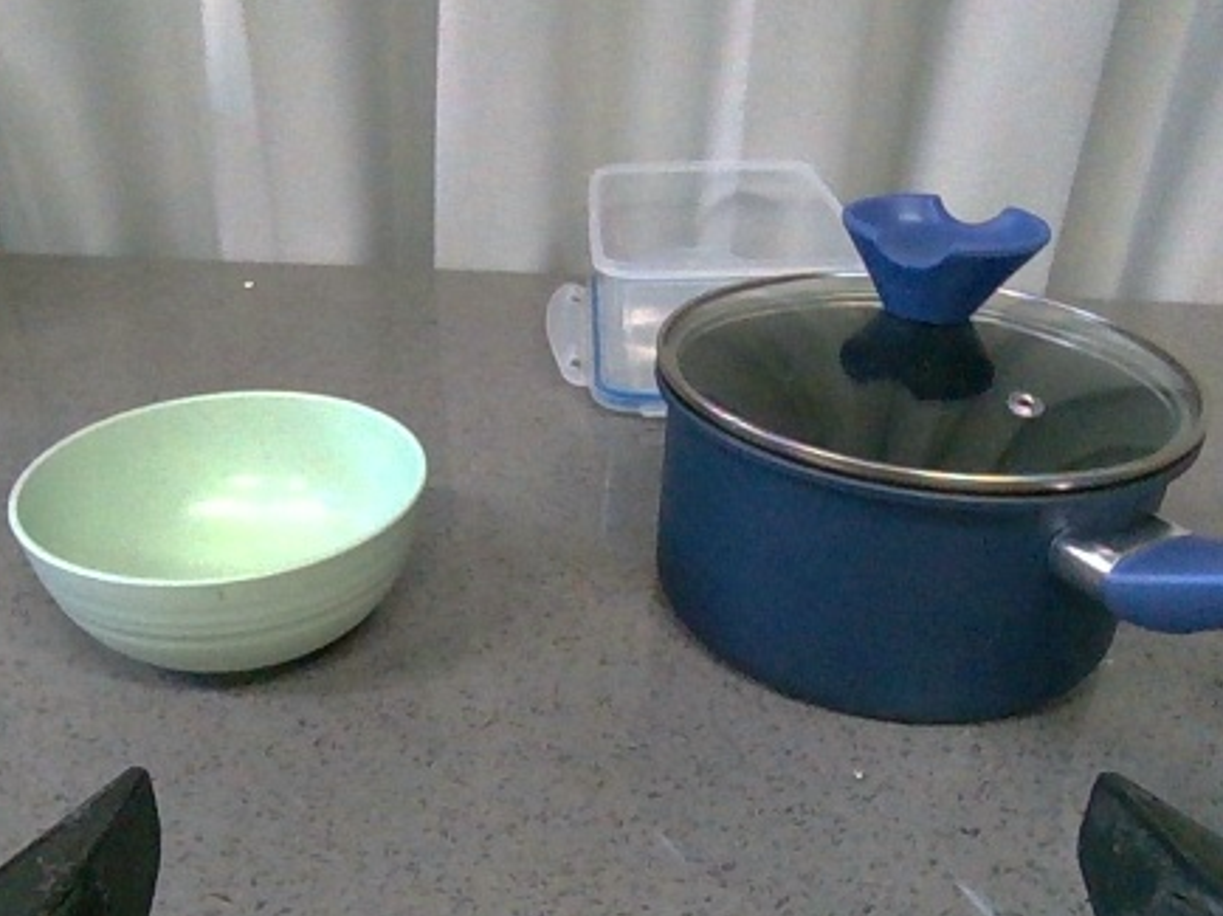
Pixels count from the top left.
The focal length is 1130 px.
Does the green bowl at pixel column 212, row 534 need moving right or left to be centred horizontally in the frame?
1) right
2) left
1) right

Can you tell me if the green bowl at pixel column 212, row 534 is too wide for a gripper that opens to 0.058 m?
1) No
2) Yes
2) Yes

